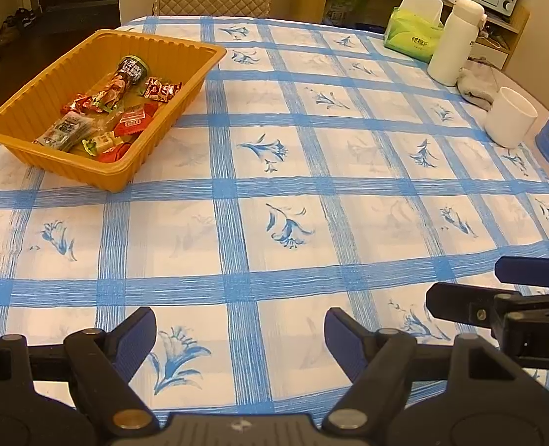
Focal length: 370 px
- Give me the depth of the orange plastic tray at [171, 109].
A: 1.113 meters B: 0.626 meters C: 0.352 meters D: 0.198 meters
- C
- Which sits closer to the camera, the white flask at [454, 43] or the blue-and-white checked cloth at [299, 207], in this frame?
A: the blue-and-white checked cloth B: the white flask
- A
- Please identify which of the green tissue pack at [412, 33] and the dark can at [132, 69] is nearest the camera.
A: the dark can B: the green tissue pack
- A
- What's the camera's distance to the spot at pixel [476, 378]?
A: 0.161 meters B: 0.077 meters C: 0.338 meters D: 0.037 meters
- B
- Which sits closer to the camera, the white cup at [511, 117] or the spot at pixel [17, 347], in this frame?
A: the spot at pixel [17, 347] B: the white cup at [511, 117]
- A
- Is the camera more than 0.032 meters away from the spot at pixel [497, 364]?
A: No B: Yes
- B
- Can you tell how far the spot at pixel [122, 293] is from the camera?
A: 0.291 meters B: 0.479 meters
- A
